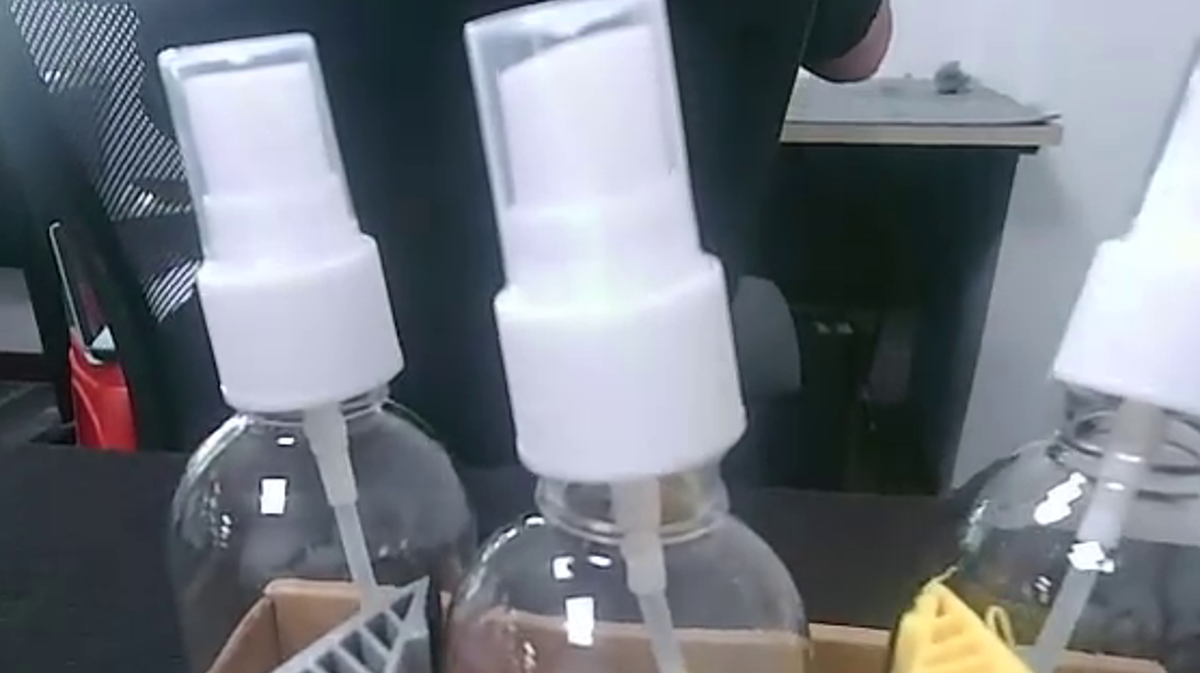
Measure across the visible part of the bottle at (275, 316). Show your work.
True size ≈ 7.4 cm
Edges: (221, 44), (328, 579)
Size in pixels = √((328 - 221)² + (579 - 44)²) = 546 px
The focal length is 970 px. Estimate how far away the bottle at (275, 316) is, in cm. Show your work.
Distance from the camera = focal length × true size / size in pixels = 970 × 7.4 / 546 = 13.1 cm
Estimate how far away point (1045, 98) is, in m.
1.460
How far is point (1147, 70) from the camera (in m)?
1.373
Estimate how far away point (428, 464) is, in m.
0.152
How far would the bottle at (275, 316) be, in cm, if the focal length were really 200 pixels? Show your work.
Distance from the camera = focal length × true size / size in pixels = 200 × 7.4 / 546 = 2.7 cm
